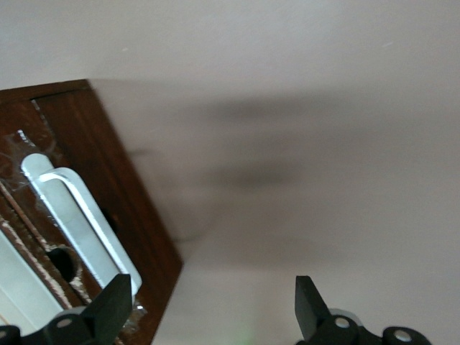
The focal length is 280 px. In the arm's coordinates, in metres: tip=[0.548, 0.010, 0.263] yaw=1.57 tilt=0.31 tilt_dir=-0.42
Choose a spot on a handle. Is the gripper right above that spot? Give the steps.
Handle: pixel (75, 213)
Spot straight below the gripper: (246, 131)
Error right in the picture: about -0.182 m
Error up in the picture: about -0.054 m
Picture right, in the arm's axes = (cos(yaw), sin(yaw)) = (cos(1.57), sin(1.57)) = (0.001, 1.000)
Picture up, in the arm's axes = (-sin(yaw), cos(yaw)) = (-1.000, 0.001)
Move = error right * picture right + error up * picture up = -0.182 * (0.001, 1.000) + (-0.054) * (-1.000, 0.001) = (0.054, -0.182) m
New position = tip + move = (0.548, 0.010) + (0.054, -0.182) = (0.602, -0.172) m
Length of the move = sqrt(0.054^2 + (-0.182)^2) = 0.190 m
Lined up (within 0.02 m)? 0.190 >= 0.02, so no
